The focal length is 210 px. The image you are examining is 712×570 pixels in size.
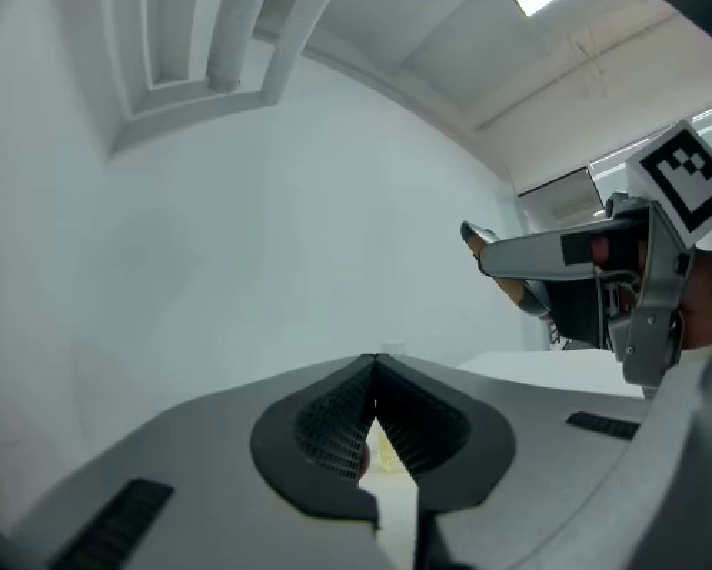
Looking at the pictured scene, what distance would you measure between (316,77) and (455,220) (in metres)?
1.19

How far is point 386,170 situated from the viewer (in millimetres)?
987

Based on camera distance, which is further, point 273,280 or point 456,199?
point 456,199

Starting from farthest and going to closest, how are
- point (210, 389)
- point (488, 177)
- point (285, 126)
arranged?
1. point (488, 177)
2. point (285, 126)
3. point (210, 389)

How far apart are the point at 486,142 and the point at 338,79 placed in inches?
103.91

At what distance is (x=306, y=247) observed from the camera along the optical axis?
2.377 feet

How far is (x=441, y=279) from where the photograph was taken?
1.07m

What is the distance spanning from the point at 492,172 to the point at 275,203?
233.3 centimetres

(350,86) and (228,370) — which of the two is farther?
(350,86)

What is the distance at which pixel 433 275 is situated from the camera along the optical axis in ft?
3.45

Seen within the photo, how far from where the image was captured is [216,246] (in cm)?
57.8

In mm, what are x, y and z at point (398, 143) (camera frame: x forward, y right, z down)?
(1078, 237, -826)

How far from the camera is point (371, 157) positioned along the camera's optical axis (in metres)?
0.94

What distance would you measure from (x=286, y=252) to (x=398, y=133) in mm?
1027

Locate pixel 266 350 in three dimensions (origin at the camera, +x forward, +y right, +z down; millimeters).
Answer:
(620, -263, 197)

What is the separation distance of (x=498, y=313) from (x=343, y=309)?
47.61 inches

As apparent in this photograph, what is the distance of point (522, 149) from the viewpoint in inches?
79.47

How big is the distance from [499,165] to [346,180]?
2.59m

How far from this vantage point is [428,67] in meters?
1.58

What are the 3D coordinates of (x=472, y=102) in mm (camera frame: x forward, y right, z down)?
(1977, 1513, -2391)

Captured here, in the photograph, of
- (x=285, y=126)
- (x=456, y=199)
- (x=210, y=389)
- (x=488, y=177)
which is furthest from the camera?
(x=488, y=177)

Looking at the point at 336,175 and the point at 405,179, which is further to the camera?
the point at 405,179

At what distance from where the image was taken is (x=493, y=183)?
181.1 centimetres
